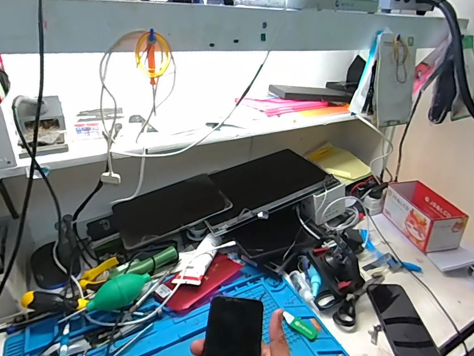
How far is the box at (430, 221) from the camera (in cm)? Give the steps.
Edge pixels: (386, 192), (460, 244)
Real size ≈ 23.2 cm
Size in the image = sqrt((460 - 386)^2 + (244 - 192)^2) = 90 px
Focal length ≈ 320 px
Distance = focal length * real size / size in the image = 320 * 23.2 / 90 = 82.5 cm
